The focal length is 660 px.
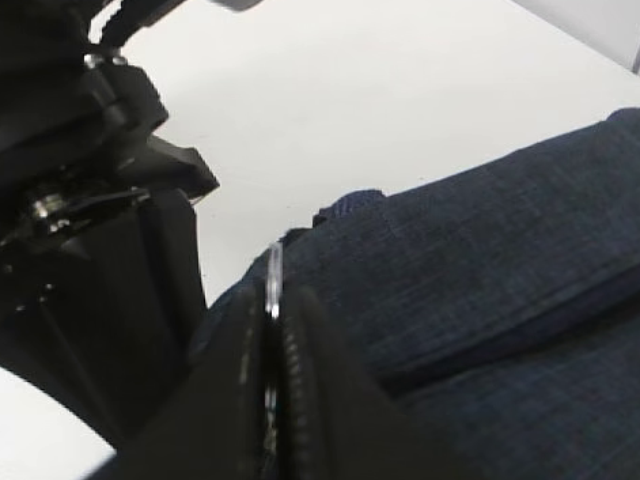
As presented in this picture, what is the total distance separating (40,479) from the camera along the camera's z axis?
0.372 m

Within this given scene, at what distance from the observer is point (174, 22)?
677mm

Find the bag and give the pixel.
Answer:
(521, 287)

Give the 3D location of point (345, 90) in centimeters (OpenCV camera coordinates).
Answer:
(2.3, -13.0, 57.5)

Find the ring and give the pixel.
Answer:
(275, 271)

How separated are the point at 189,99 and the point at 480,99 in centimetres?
25.1

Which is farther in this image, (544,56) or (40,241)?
(544,56)

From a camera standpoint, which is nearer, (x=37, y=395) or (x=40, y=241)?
(x=40, y=241)

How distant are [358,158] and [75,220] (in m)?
0.356

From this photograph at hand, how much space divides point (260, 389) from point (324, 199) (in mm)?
406

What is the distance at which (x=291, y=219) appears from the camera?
48.2 centimetres

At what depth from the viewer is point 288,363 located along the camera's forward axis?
0.310 feet

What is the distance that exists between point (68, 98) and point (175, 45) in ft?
1.633

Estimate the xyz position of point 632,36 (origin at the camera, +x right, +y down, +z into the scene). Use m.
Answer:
(0.256, -0.168, 0.558)

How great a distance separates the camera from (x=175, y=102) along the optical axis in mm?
585

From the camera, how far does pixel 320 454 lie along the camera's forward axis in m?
0.072

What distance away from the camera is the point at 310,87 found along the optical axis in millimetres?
583

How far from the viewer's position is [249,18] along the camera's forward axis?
2.194 feet
